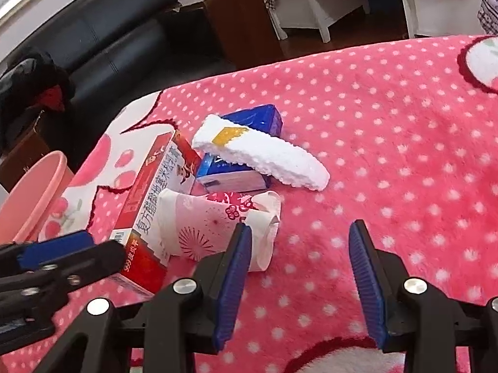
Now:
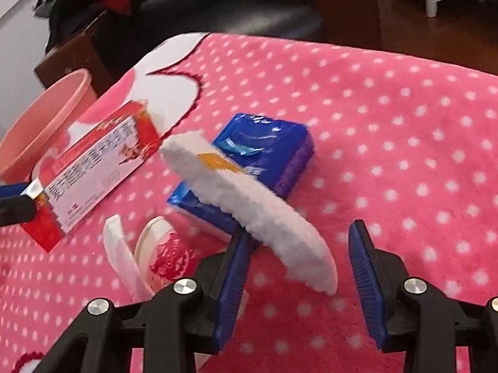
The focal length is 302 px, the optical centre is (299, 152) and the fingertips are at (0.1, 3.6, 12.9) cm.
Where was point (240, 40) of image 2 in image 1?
[193, 84]
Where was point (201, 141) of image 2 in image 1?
[217, 123]
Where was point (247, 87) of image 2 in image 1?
[213, 110]
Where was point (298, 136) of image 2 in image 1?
[271, 110]
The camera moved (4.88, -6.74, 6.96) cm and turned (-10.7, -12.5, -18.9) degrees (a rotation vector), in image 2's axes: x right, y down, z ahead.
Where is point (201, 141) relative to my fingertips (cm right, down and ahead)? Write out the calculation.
In image 1: (217, 123)
Lens distortion: small
Corrected for the turn = (217, 123) rotated by (10.7, 12.5, 18.9) degrees = (305, 52)
Disparity in x = 305 - 201 = 104 px
Pixels from centre = 305 - 299 = 6 px
Depth = (focal length * move right - pixels from centre * move ahead) / disparity = (302 * 4.88 - 6 * 6.96) / 104 = (1473.76 - 41.76) / 104 = 1432 / 104 = 13.8 cm
Right of the camera ≈ -4.7 cm
Down from the camera ≈ -0.5 cm
From the fingertips = (right, down, depth) - fingertips = (-4.7, -0.5, 13.8) - (0.1, 3.6, 12.9) = (-4.8, -4.1, 0.9) cm
If I closed now, would that point be between the fingertips? no
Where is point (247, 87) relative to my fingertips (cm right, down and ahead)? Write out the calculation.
In image 1: (213, 110)
Lens distortion: small
Corrected for the turn = (213, 110) rotated by (10.7, 12.5, 18.9) degrees = (305, 38)
Disparity in x = 305 - 247 = 58 px
Pixels from centre = 305 - 299 = 6 px
Depth = (focal length * move right - pixels from centre * move ahead) / disparity = (302 * 4.88 - 6 * 6.96) / 58 = (1473.76 - 41.76) / 58 = 1432 / 58 = 24.7 cm
Right of the camera ≈ -4.4 cm
Down from the camera ≈ -5.5 cm
From the fingertips = (right, down, depth) - fingertips = (-4.4, -5.5, 24.7) - (0.1, 3.6, 12.9) = (-4.5, -9.1, 11.8) cm
If I closed now, would that point be between the fingertips? no
